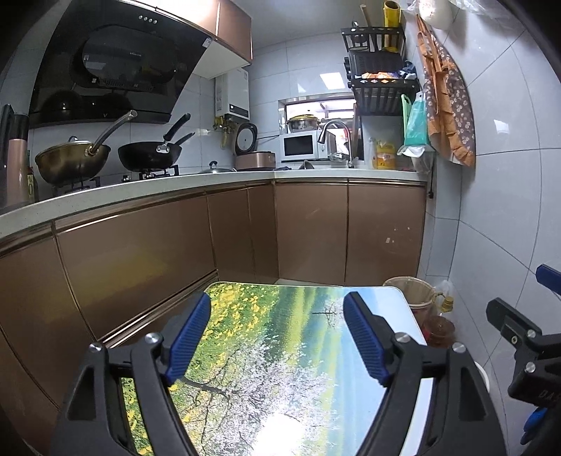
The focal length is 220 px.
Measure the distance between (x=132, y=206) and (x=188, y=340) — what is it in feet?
1.834

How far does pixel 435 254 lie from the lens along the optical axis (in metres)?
0.856

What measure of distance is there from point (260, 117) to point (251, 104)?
0.606 ft

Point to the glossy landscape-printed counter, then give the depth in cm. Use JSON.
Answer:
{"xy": [281, 354], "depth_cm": 37.2}

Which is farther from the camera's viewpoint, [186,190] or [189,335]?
[186,190]

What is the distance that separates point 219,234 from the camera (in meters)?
0.873

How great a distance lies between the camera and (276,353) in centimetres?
37.6

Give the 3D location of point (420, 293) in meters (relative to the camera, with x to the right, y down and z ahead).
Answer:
(0.713, 0.285, 0.872)

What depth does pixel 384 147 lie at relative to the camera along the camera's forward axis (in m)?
1.375

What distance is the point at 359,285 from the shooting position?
1247 mm

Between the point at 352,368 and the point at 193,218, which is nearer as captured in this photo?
the point at 352,368

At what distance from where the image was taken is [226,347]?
39.5cm

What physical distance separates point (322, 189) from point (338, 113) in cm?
97.7

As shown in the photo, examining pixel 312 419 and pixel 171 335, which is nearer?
pixel 171 335

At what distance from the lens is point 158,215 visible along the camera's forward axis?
1.907 ft

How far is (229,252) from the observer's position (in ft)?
3.113

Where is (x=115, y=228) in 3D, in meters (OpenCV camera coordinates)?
(-0.425, -0.021, 0.448)

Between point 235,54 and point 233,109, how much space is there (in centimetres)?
50.6
